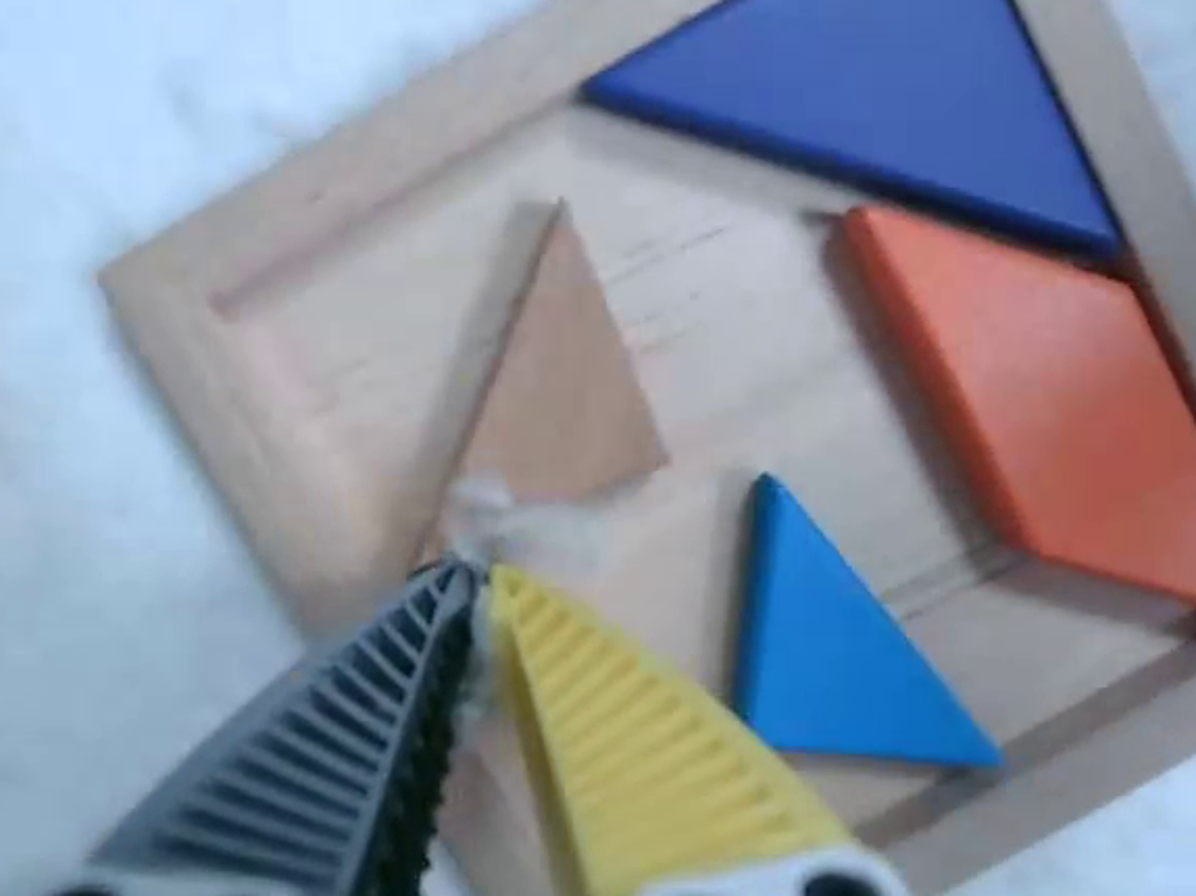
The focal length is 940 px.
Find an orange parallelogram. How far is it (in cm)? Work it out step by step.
Pixel: (1040, 411)
Edge pixels: (963, 234), (1168, 596)
Size in pixels = √((1168 - 963)² + (596 - 234)²) = 416 px
Actual size ≈ 5.3 cm
Depth = focal length × actual size / size in pixels = 940 × 5.3 / 416 = 12.0 cm
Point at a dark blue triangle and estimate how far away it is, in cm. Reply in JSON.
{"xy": [876, 78], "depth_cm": 11.0}
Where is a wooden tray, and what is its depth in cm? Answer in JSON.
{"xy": [226, 371], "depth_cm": 11.5}
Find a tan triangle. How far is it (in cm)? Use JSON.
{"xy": [559, 390], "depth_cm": 11.9}
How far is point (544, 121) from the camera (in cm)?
11.6
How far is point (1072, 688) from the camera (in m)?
0.125
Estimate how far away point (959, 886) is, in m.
0.129
